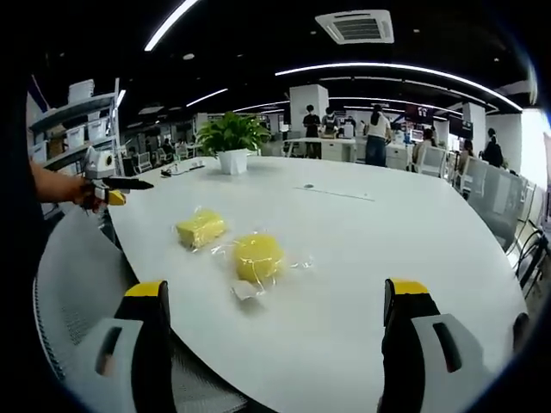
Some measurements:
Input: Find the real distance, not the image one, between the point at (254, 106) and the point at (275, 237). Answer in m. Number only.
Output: 5.98
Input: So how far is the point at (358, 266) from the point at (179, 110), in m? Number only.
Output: 6.87
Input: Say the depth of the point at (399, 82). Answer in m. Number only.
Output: 3.08
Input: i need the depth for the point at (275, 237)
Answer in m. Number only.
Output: 0.37
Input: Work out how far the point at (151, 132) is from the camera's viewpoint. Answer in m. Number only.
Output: 4.58
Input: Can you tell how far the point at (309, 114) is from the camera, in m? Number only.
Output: 4.64
